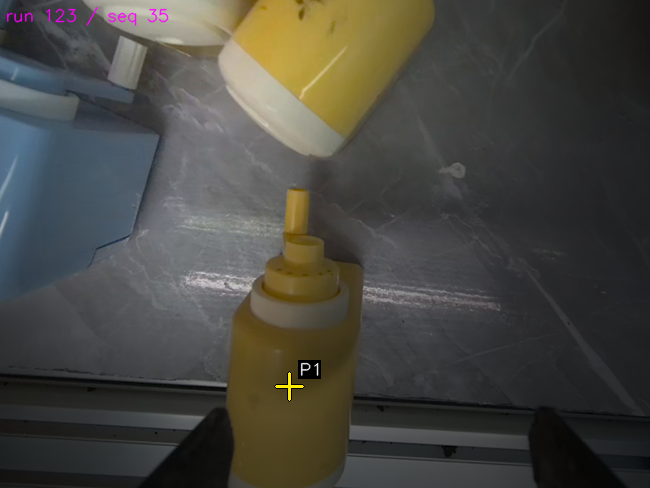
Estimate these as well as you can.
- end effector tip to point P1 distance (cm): 4
